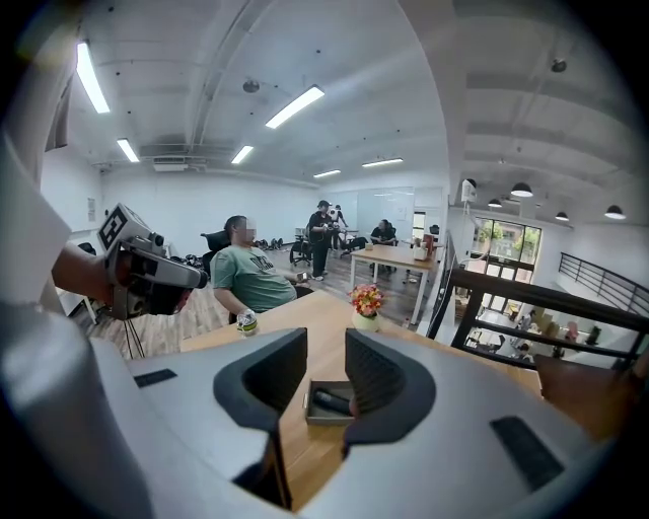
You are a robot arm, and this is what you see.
Please report how much more distance separates the camera from the spot at pixel x=241, y=186 than from the spot at pixel x=312, y=381.

424 cm

Please report how much more distance separates the camera from the spot at pixel x=195, y=305 than from the spot at pixel x=222, y=335.

137 cm

How far into the scene is the spot at pixel x=284, y=258, counting from the camera?

451 cm

distance camera the spot at pixel x=233, y=201

452 cm

